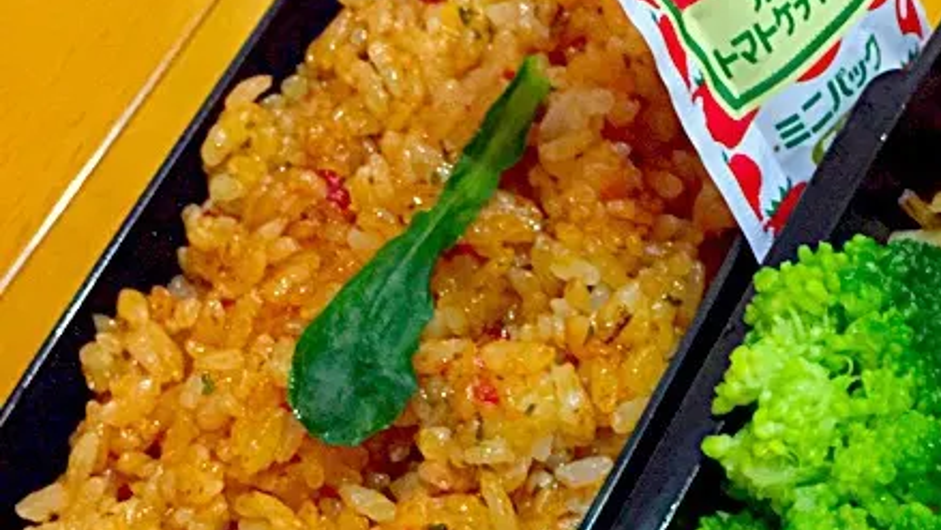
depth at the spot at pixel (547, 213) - 277 millimeters
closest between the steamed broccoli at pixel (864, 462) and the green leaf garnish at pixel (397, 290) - the steamed broccoli
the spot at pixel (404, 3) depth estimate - 288 millimeters
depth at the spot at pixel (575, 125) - 276 millimeters
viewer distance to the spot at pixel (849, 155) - 246 millimeters
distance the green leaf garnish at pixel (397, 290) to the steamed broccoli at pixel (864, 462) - 70 millimeters
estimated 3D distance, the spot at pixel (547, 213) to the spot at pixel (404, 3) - 36 millimeters
